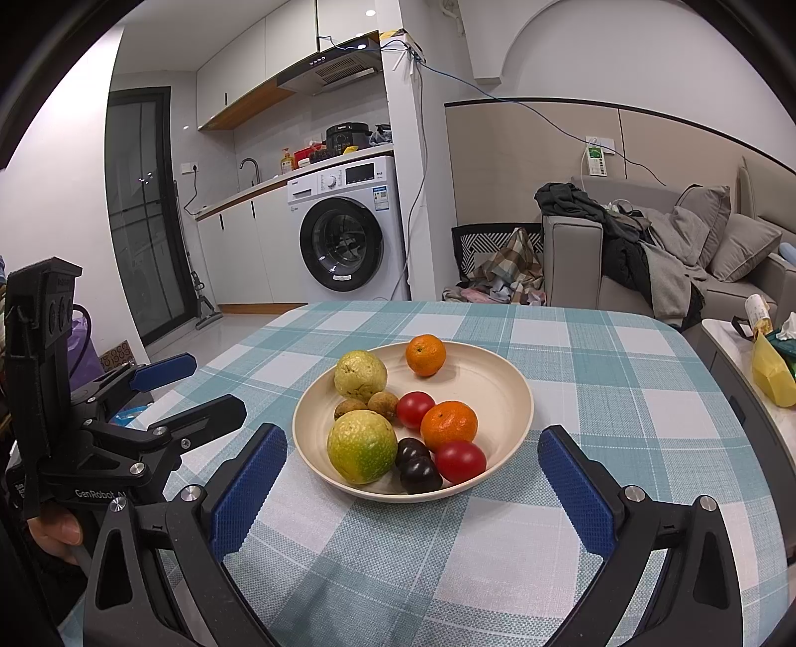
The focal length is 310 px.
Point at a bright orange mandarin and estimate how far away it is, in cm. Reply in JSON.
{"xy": [448, 421], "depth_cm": 19.8}
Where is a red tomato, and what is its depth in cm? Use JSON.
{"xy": [460, 461], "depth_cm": 16.9}
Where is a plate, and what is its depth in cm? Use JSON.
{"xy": [473, 376], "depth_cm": 29.3}
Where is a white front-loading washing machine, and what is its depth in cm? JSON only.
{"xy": [347, 228], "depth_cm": 154.7}
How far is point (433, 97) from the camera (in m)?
1.193
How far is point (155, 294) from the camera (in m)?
1.653
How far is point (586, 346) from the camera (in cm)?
32.8
